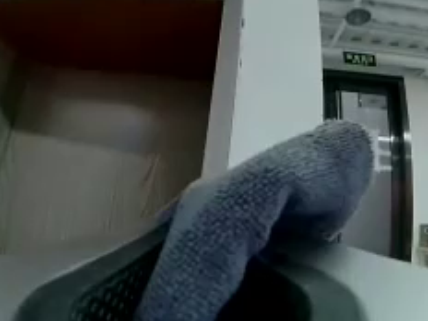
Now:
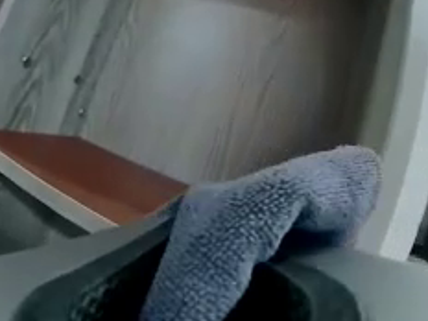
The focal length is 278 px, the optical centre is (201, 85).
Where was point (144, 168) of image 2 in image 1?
hidden
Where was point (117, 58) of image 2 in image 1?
[0, 203]
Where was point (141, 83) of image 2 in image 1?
[24, 231]
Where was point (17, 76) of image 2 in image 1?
out of view
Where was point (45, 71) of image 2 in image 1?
out of view
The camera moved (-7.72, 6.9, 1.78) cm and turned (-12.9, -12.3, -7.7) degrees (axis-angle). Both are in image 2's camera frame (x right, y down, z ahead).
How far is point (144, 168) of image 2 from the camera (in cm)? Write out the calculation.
In image 1: hidden, so can't triangulate
Depth ~ 25.6 cm
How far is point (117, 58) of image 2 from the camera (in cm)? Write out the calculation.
In image 1: (0, 203)
Lens distortion: too large to triangulate
Depth ~ 29.8 cm
